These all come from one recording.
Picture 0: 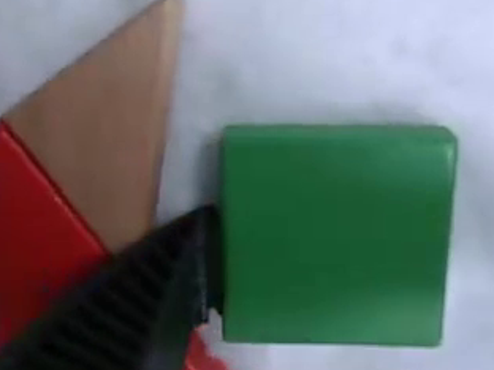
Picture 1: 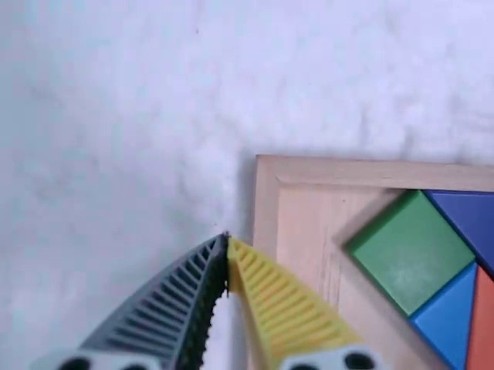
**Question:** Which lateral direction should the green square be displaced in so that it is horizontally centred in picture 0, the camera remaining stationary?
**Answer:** Left.

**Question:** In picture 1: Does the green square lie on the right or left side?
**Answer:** Right.

